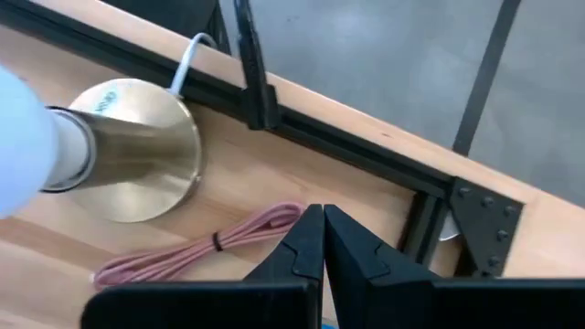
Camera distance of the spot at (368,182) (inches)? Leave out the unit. 9.4
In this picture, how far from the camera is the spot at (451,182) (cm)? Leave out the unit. 22.1
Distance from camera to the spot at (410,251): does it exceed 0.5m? no
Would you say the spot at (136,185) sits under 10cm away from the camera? no
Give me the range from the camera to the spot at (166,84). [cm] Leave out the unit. 20.6
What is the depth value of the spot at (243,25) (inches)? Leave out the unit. 7.5
